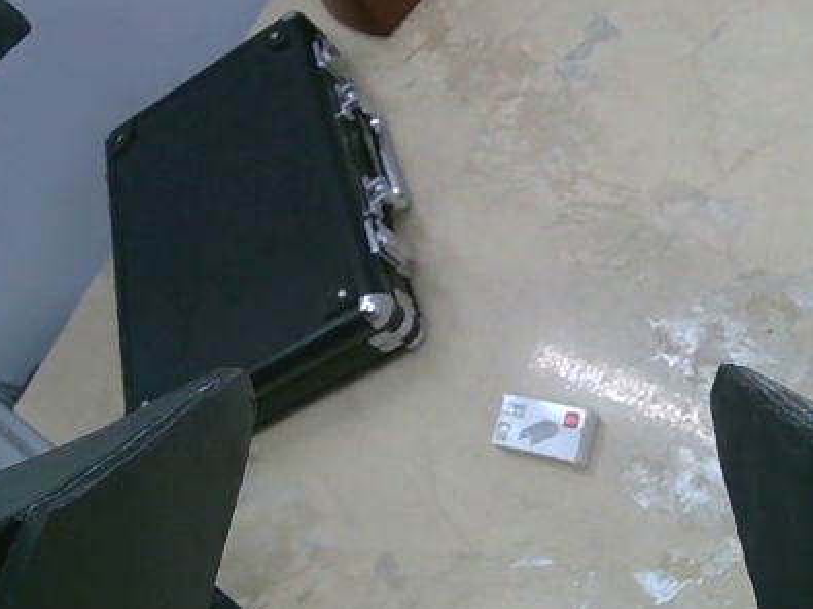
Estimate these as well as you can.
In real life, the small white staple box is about 55 mm long.
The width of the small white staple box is 31 mm.
